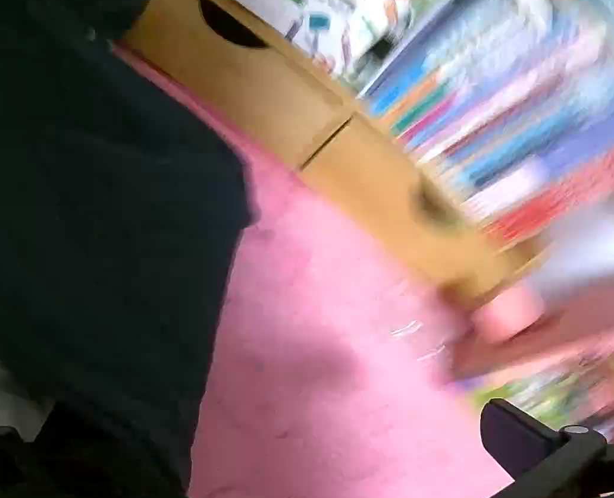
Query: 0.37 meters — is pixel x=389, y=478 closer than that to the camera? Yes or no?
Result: yes
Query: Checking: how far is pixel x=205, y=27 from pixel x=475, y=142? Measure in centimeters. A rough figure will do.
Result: 25 centimeters
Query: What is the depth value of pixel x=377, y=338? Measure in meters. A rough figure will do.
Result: 0.31 meters
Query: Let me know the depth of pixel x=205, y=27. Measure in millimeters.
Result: 310 millimeters
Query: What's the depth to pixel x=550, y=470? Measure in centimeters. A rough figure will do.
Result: 7 centimeters
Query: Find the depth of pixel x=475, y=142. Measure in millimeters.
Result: 385 millimeters
